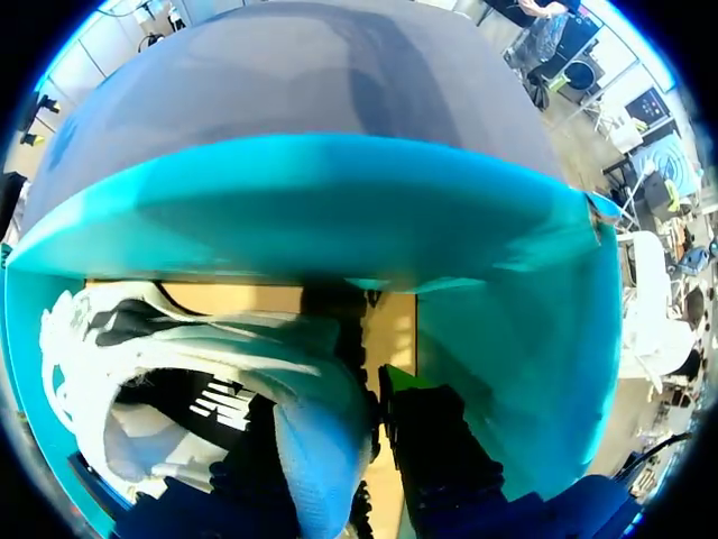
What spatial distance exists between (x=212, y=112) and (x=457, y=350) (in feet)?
0.974

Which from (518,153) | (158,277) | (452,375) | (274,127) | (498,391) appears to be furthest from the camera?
(518,153)

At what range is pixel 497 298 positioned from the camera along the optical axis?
0.075 metres

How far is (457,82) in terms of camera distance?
0.203m

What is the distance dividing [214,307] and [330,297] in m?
0.086

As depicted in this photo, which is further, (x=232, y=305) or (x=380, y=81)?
(x=380, y=81)

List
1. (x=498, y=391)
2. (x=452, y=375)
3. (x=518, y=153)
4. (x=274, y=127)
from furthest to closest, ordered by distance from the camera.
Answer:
(x=518, y=153), (x=274, y=127), (x=452, y=375), (x=498, y=391)

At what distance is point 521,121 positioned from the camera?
206mm

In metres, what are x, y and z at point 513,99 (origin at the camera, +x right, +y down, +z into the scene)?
(0.225, -0.252, 0.213)

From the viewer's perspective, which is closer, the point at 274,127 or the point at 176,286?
the point at 176,286

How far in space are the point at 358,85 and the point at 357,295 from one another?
0.210 m

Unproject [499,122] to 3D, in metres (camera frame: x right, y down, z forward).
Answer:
(0.169, -0.180, 0.200)

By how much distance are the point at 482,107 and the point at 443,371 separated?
0.937 feet

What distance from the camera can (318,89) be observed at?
0.183m

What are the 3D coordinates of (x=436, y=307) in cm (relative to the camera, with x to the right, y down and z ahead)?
(4.5, 1.8, 12.8)

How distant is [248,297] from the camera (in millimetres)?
151

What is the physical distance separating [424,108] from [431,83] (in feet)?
0.181

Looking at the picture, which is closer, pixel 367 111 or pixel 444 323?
pixel 444 323

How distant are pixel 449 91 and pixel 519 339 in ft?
0.906

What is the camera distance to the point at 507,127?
0.200 metres

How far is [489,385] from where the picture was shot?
2.88 inches

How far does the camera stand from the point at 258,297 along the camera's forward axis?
0.152 meters

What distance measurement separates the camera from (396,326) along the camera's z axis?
157 mm
